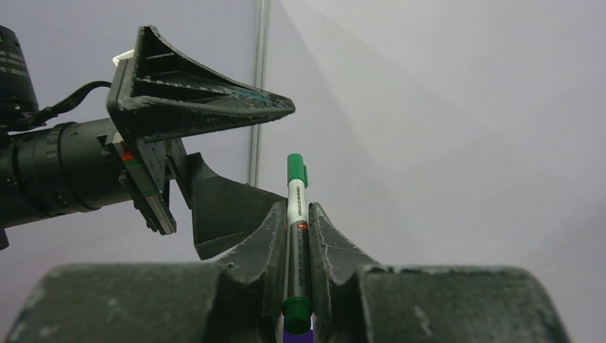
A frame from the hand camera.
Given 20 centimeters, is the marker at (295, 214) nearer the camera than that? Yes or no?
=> yes
